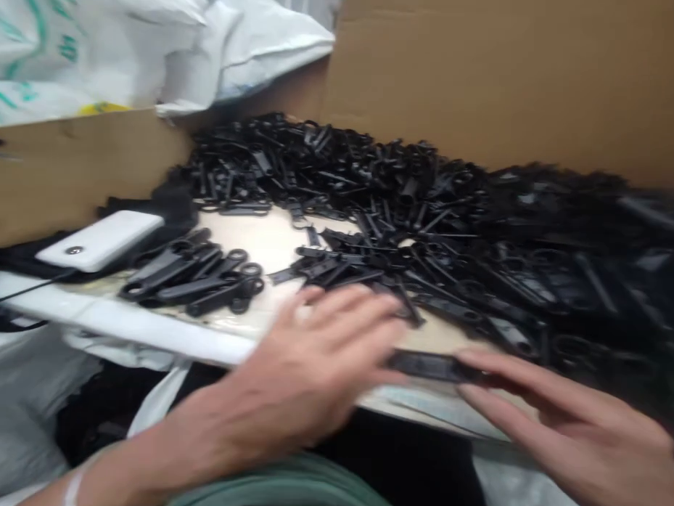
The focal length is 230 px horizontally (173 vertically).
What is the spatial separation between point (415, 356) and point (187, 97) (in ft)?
2.042

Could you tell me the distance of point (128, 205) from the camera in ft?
1.120

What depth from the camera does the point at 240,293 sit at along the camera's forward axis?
260 mm

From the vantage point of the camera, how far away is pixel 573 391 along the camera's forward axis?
153 millimetres

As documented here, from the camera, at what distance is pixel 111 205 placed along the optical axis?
0.319 metres

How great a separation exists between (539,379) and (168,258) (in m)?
0.352

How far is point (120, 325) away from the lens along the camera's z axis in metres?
0.188

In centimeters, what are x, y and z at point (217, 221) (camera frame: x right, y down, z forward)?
(-22.1, -7.6, 38.6)

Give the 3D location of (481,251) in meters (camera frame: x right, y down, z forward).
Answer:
(0.205, -0.002, 0.371)

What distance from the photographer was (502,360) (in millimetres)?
170

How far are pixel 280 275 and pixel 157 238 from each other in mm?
189

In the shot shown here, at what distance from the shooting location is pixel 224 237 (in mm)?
354

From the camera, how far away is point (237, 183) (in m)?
0.438

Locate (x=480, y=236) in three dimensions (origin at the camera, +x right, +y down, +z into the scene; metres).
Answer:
(0.237, -0.036, 0.432)

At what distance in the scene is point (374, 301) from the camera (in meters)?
0.171
